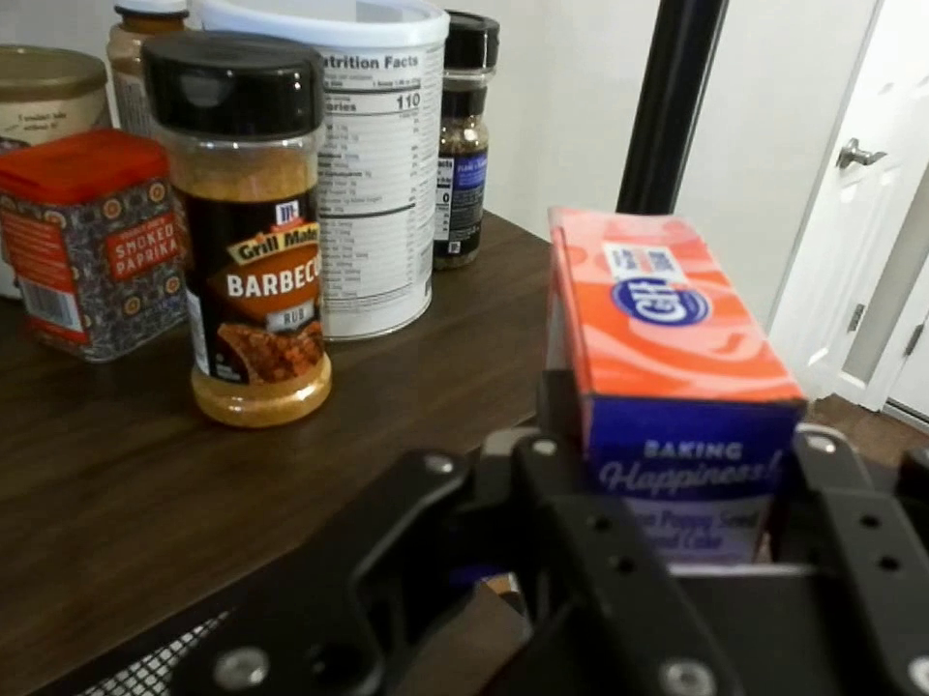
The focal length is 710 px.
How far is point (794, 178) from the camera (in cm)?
142.3
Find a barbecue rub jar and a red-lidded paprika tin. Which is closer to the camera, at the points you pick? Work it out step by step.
Barbecue rub jar: at (254, 261), depth: about 24.3 cm
Red-lidded paprika tin: at (89, 241), depth: about 27.4 cm
Compare the depths: 24.3 < 27.4
Closer to the camera: barbecue rub jar
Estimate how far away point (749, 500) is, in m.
0.130
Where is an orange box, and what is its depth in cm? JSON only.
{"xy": [676, 319], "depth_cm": 14.0}
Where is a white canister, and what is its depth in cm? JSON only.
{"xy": [379, 175], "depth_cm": 29.8}
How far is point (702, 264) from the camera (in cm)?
16.5
